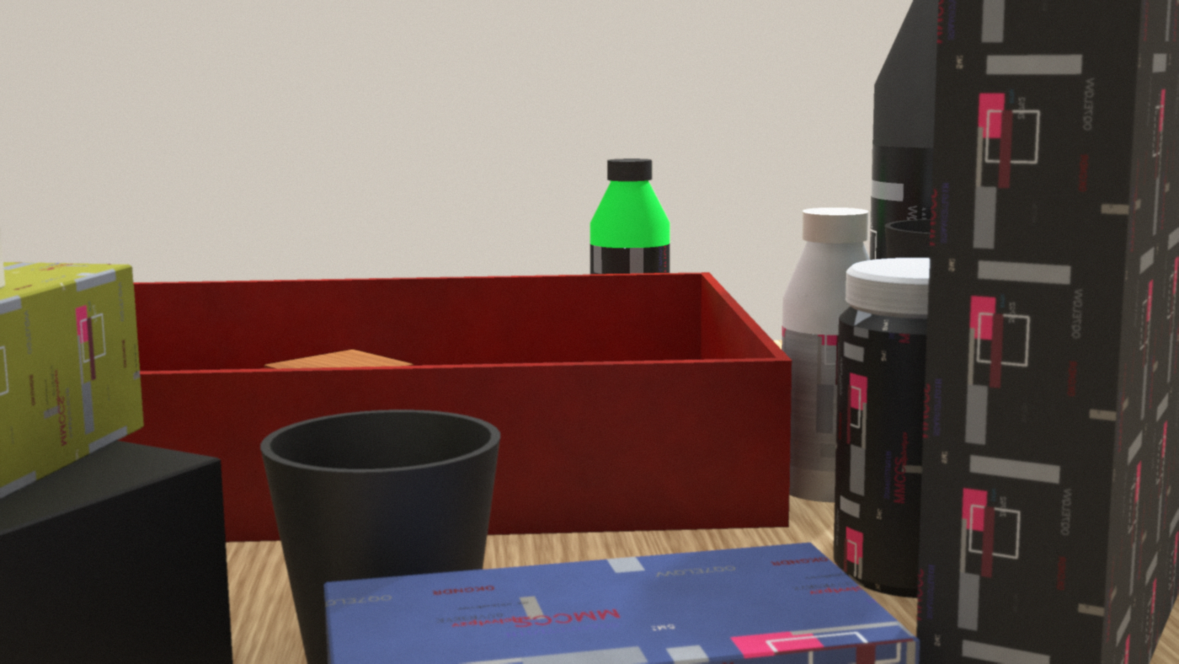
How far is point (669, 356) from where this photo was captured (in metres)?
0.87

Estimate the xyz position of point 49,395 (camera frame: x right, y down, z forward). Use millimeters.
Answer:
(-165, 19, 437)

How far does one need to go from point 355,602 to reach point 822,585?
0.14 meters

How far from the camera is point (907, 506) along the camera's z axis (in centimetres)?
53.3

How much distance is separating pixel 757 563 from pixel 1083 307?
0.13 m

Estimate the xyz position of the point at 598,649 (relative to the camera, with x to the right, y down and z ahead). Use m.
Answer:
(0.002, 0.085, 0.381)

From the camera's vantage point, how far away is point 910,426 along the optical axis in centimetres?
52.7

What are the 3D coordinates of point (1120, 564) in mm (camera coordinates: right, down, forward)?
(150, 66, 403)

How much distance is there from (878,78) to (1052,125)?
50.8 cm

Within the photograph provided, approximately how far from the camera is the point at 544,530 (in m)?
0.62

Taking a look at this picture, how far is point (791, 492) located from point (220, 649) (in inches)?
11.85

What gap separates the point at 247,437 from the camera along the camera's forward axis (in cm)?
60.8

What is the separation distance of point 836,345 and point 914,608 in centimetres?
15.0

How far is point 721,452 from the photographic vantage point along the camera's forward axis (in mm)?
620

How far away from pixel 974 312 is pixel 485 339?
505 millimetres

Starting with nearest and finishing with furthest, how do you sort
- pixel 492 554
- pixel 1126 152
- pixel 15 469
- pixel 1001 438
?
pixel 1126 152 → pixel 1001 438 → pixel 15 469 → pixel 492 554

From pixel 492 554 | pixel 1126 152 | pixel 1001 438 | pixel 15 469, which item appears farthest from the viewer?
pixel 492 554

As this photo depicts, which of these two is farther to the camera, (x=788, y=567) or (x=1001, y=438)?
(x=788, y=567)

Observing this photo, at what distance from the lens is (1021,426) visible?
386mm

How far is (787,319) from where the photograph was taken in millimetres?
663

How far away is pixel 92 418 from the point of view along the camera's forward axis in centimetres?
46.1

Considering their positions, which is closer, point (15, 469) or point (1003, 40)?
point (1003, 40)

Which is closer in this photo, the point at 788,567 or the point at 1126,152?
the point at 1126,152
